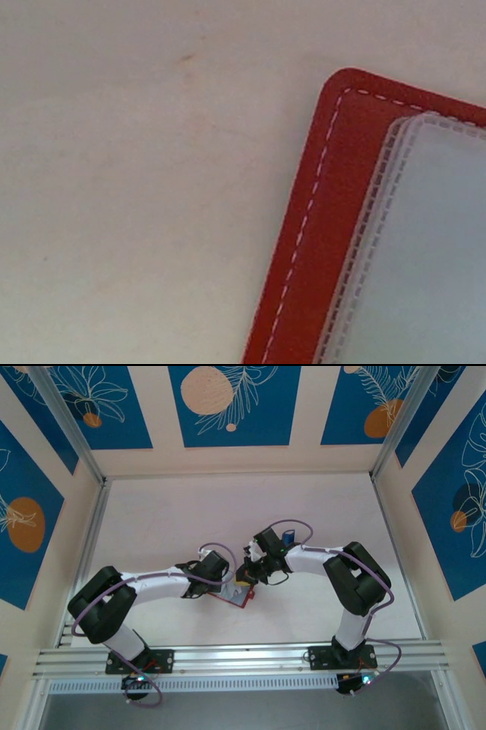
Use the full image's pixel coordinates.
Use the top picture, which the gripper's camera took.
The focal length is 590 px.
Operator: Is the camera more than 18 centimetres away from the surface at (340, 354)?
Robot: Nope.
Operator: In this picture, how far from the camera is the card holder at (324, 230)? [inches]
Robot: 3.9 inches.
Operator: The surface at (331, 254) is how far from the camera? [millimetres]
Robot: 98 millimetres.
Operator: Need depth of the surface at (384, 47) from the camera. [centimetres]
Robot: 10.2 centimetres.
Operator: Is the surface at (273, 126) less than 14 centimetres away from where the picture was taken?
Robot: Yep.
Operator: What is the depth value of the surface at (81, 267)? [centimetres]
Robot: 10.5 centimetres.
